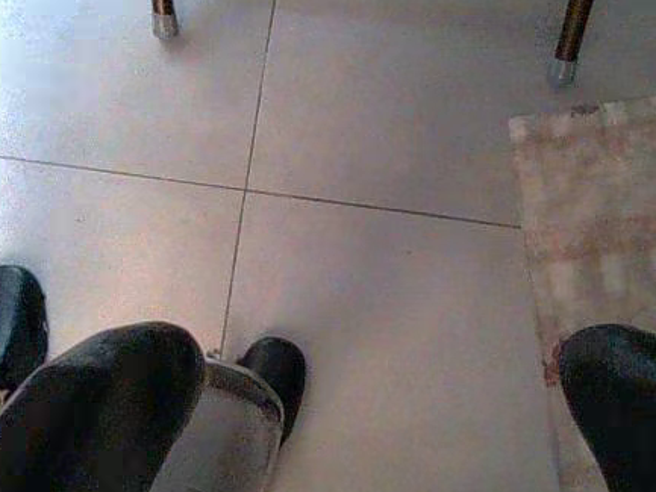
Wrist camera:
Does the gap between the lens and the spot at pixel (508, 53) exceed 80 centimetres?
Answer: No
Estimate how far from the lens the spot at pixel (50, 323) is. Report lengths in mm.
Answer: 639
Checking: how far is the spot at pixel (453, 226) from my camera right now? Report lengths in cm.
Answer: 62.0
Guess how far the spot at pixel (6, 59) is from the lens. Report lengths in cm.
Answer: 65.6
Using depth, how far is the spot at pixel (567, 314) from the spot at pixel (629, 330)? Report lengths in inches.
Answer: 22.1
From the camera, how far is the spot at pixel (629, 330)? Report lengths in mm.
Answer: 93
